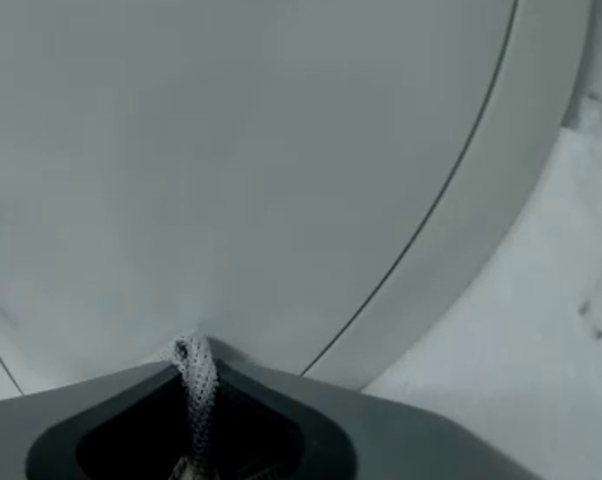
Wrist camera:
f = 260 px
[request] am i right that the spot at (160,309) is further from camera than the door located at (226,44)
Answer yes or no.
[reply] Yes.
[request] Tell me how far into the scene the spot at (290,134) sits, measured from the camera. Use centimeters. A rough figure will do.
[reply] Its depth is about 7 cm.
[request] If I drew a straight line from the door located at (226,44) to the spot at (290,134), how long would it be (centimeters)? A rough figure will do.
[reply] I get 3 cm.
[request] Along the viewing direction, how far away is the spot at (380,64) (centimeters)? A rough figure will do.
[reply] Somewhere near 6 cm.
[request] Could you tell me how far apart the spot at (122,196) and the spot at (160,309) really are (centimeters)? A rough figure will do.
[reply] Looks like 5 cm.
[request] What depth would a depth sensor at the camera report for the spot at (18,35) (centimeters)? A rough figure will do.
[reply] The spot at (18,35) sits about 3 cm away.
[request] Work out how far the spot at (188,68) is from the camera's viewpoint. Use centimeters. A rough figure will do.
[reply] I'd say 5 cm.
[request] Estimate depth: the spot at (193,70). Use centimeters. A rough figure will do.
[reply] I'd say 5 cm.
